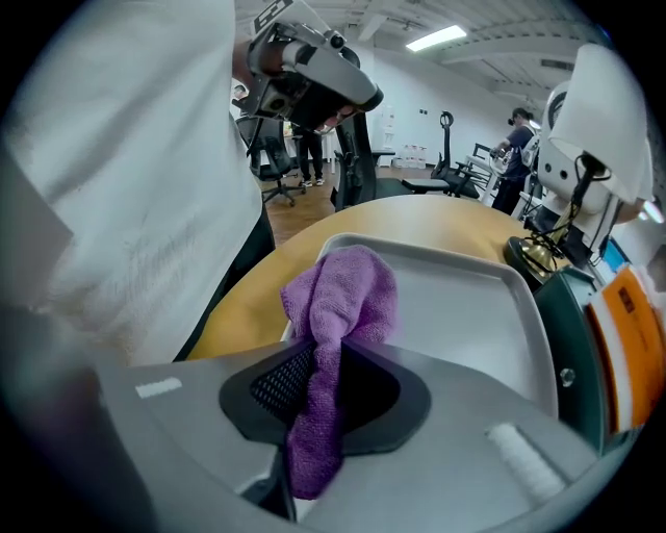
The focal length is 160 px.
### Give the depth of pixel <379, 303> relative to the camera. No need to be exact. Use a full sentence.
In camera coordinates, pixel <379, 303> has a depth of 111mm.

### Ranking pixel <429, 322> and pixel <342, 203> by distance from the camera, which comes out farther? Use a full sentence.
Of pixel <429, 322> and pixel <342, 203>, the more distant from the viewpoint is pixel <342, 203>.

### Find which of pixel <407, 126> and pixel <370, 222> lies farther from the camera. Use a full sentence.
Of pixel <407, 126> and pixel <370, 222>, the more remote from the camera is pixel <407, 126>.

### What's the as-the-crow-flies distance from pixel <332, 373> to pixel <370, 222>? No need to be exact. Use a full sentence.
Measured in 3D, the distance from pixel <332, 373> to pixel <370, 222> is 223mm.

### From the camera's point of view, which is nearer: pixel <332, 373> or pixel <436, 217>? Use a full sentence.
From the camera's viewpoint, the closer of pixel <332, 373> and pixel <436, 217> is pixel <332, 373>.

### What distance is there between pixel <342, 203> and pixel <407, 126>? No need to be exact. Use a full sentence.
The distance separating pixel <342, 203> and pixel <407, 126> is roughly 3392mm.

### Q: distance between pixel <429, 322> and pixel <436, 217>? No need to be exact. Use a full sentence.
The distance separating pixel <429, 322> and pixel <436, 217> is roughly 236mm.

